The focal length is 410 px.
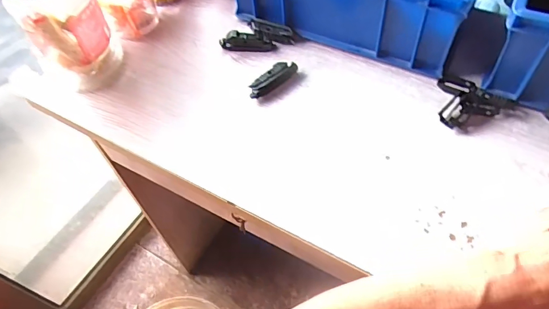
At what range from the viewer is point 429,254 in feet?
1.363

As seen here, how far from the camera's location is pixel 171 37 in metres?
0.631

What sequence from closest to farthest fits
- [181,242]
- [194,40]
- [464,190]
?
1. [464,190]
2. [194,40]
3. [181,242]

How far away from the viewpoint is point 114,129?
0.522 metres

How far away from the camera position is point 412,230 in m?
0.434

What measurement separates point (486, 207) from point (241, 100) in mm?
320

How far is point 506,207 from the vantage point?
43.4 cm

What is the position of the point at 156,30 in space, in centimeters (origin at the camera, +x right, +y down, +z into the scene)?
(-18.5, -19.3, 64.0)

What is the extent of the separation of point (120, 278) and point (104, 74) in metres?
0.826

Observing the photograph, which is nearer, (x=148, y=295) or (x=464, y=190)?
(x=464, y=190)

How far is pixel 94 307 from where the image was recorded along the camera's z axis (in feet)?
3.784

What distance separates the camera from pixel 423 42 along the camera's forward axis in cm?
51.5

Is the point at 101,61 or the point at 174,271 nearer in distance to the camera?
the point at 101,61

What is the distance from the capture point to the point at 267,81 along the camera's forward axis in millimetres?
541

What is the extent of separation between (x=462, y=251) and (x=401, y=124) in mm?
170

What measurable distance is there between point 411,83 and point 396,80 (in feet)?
0.061

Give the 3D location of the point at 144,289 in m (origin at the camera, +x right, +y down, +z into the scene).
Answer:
(-0.376, 0.391, 1.186)

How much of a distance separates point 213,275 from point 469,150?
919 mm

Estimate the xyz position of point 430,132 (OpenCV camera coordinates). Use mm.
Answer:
(189, -27, 495)

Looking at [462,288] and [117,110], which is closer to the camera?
[462,288]

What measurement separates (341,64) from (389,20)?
0.090m

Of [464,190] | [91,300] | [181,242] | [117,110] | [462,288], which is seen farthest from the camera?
[91,300]

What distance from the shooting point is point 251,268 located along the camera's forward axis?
1.245 metres
